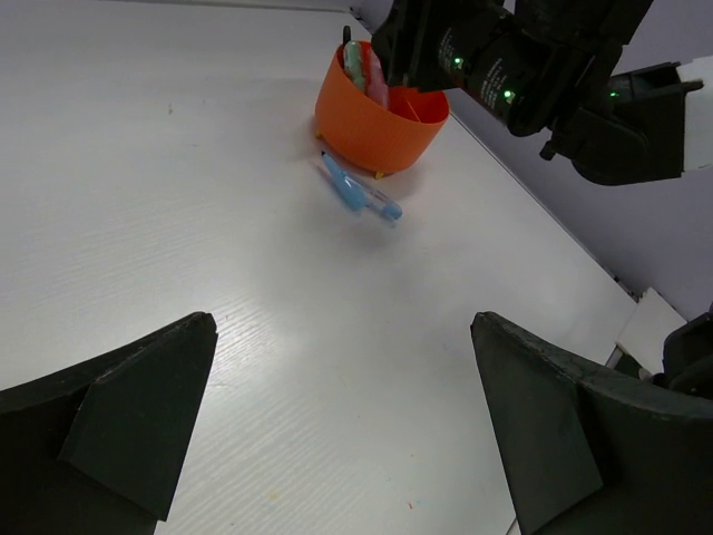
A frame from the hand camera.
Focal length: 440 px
the blue pen near (360, 195) distance (gripper tips):
341 millimetres
fingertip distance (the orange bowl near (382, 139)):
365 millimetres
